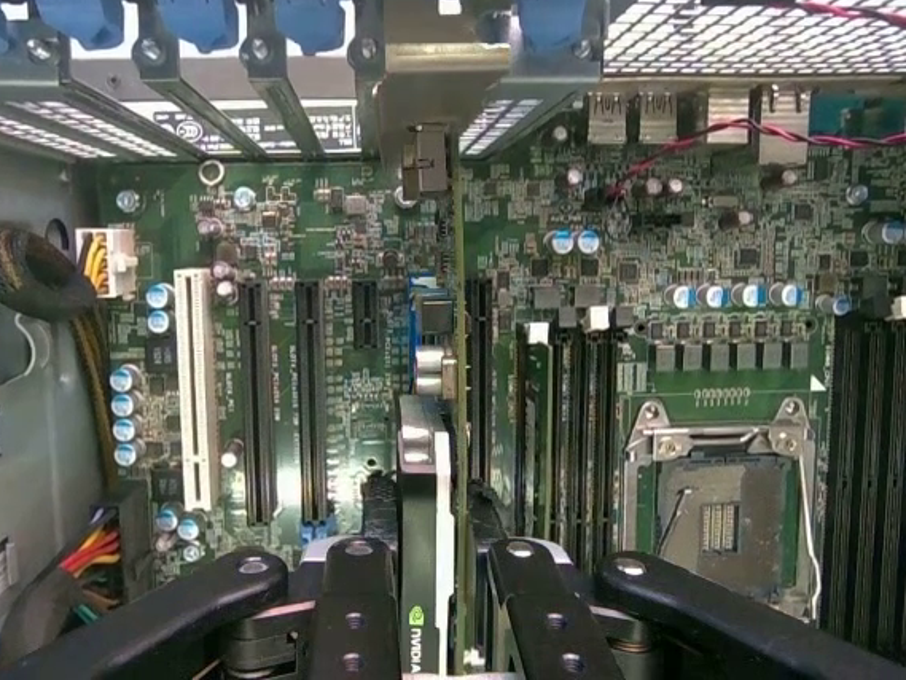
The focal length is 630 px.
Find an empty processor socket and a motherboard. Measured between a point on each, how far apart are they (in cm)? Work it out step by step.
Empty processor socket: at (723, 513), depth ~ 24.3 cm
Motherboard: at (683, 266), depth ~ 23.5 cm
Gap in the image plane ~ 9.8 cm
Depth gap = 24.3 - 23.5 = 0.8 cm
Straight-line distance = sqrt(gap in the image plane**2 + depth gap**2) = sqrt(9.8**2 + 0.8**2) = 9.8 cm
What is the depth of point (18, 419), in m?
0.185
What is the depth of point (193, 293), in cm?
21.7
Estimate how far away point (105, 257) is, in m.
0.202
